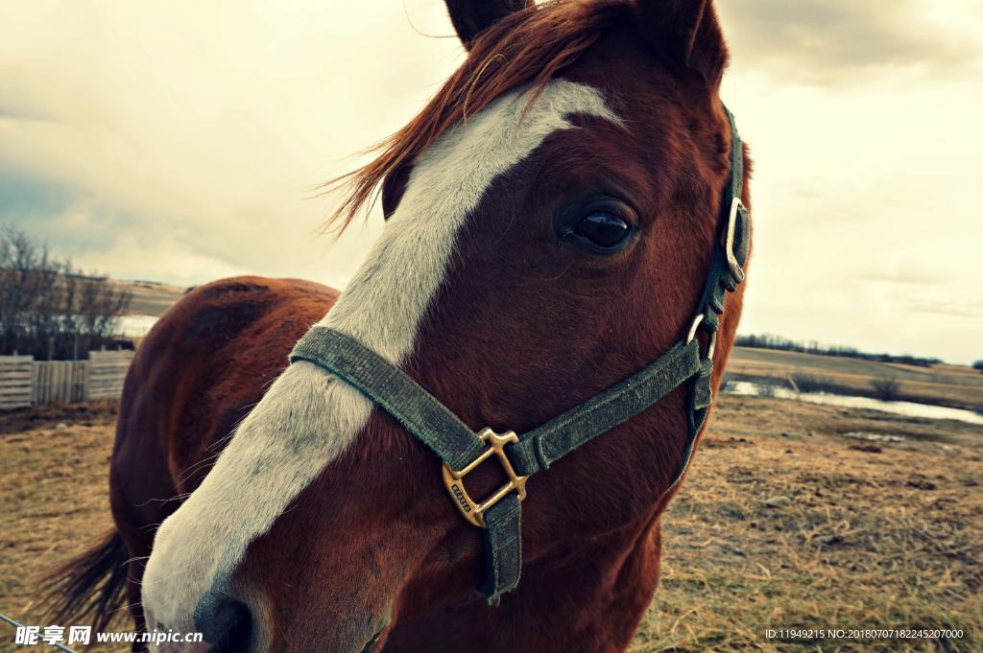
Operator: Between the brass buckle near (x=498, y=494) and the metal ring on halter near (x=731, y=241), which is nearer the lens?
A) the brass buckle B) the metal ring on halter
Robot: A
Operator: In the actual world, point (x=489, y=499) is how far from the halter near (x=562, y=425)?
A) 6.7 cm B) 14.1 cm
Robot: A
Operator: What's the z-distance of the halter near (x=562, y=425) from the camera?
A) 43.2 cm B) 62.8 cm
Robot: A
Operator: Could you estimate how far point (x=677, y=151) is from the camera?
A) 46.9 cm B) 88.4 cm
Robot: A
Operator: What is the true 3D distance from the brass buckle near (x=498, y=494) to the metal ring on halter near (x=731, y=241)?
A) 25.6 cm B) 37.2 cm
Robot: A
